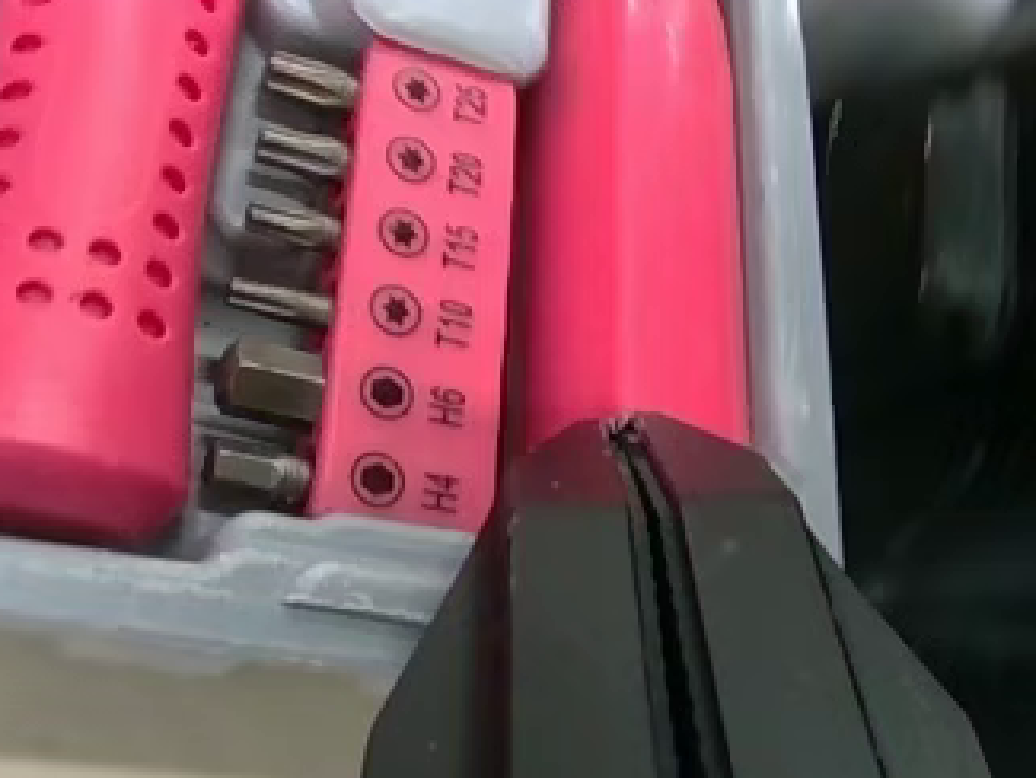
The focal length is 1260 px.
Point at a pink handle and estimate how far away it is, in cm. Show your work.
Position in the image: (626, 100)
Endpoints: (519, 121), (733, 112)
Size in the image = √((733 − 519)² + (121 − 112)²) = 214 px
Actual size ≈ 2.0 cm
Distance = focal length × actual size / size in the image = 1260 × 2.0 / 214 = 11.8 cm
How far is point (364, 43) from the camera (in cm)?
11.1
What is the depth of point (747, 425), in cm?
11.0
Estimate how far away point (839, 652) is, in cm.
6.5
